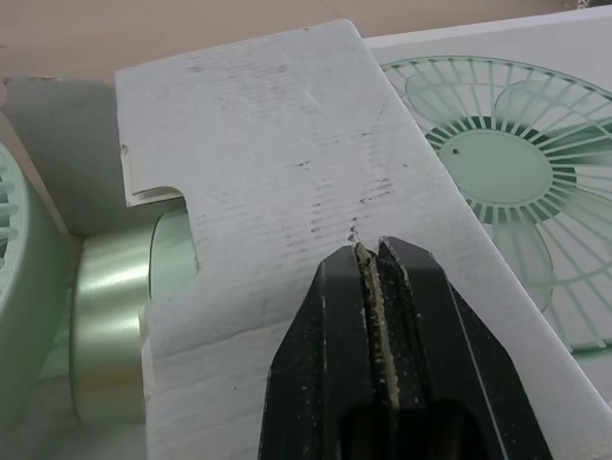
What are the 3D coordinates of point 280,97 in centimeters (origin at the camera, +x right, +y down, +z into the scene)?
(-0.7, -3.9, 13.6)

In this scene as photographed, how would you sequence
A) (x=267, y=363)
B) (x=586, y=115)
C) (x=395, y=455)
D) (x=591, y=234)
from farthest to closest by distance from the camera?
(x=586, y=115) > (x=591, y=234) > (x=267, y=363) > (x=395, y=455)

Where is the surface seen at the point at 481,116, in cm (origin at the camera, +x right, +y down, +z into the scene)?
(5.5, -3.6, 14.2)

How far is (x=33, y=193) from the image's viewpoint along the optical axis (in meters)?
0.13

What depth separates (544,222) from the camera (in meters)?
0.12

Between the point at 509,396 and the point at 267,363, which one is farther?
the point at 267,363

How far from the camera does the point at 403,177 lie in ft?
0.38

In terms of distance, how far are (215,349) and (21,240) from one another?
0.06m

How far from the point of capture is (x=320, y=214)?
11.0cm

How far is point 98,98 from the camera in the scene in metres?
0.15

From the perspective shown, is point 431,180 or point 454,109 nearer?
point 431,180

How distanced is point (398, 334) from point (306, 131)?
0.07 m

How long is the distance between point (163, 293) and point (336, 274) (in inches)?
1.79

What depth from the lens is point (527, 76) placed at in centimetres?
15.2

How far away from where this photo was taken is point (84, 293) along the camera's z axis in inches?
5.03

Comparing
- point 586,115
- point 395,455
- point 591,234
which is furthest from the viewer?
point 586,115

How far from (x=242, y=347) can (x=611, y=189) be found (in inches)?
4.13

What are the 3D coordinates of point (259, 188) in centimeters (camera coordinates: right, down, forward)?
(-1.2, -1.0, 11.6)

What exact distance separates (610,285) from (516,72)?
3.30 inches

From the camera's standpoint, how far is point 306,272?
0.10 meters

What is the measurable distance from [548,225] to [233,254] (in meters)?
0.08

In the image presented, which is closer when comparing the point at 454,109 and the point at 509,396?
the point at 509,396

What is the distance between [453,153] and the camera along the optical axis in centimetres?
13.2
